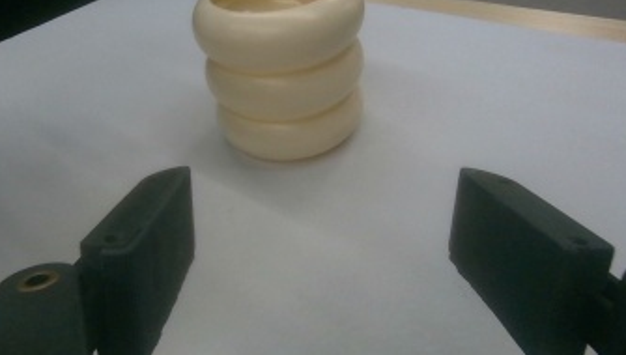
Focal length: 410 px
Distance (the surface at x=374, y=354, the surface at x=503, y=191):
0.123 meters
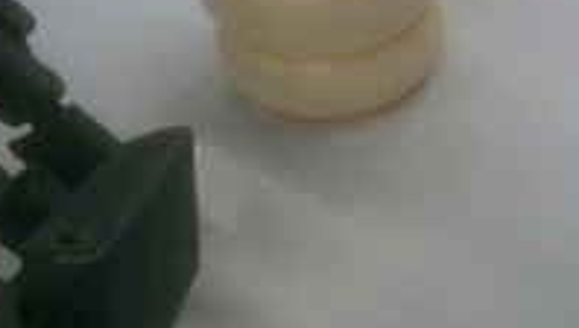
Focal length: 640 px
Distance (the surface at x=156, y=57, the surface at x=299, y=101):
0.101 meters
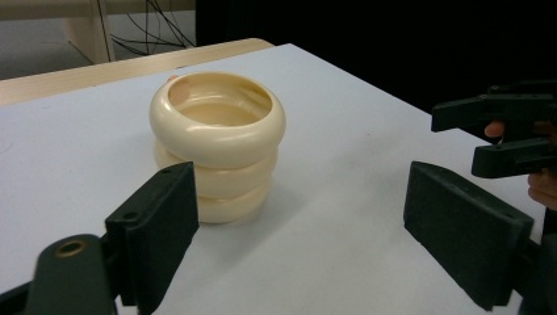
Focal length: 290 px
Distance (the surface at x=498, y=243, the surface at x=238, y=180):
0.166 meters
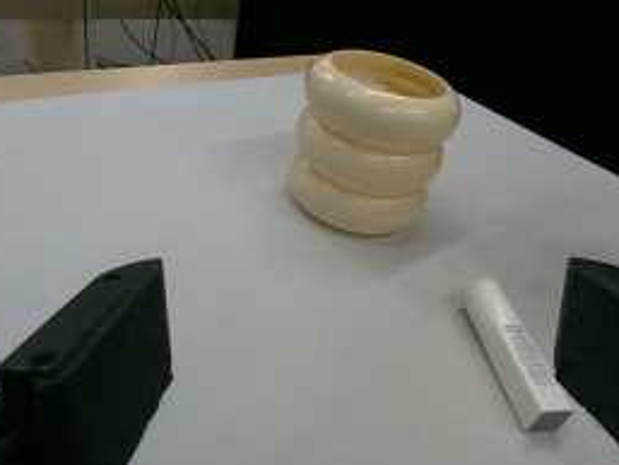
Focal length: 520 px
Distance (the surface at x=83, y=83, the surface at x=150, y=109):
0.117 meters
